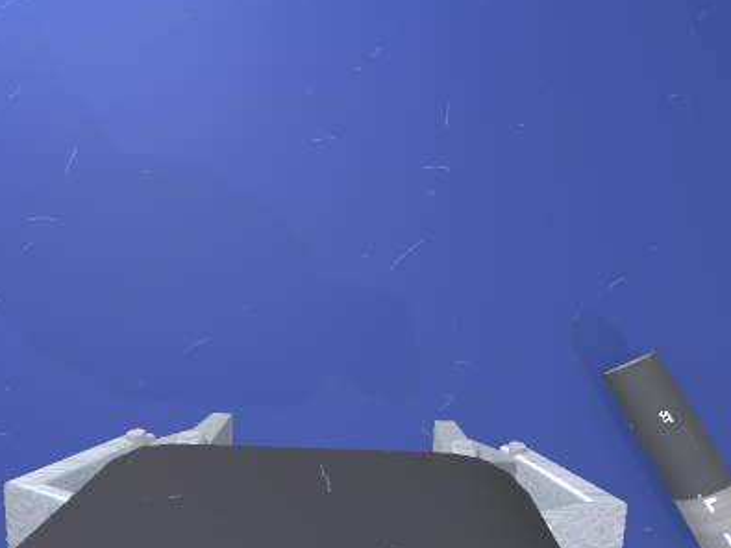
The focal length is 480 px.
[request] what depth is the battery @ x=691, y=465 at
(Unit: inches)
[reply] Approximately 6.2 inches
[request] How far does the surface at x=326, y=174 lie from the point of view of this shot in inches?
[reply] Approximately 8.7 inches
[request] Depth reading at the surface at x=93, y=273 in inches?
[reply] Approximately 8.1 inches
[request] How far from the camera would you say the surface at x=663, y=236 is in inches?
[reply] Approximately 8.2 inches
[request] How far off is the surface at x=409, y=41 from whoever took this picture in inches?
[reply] Approximately 9.9 inches
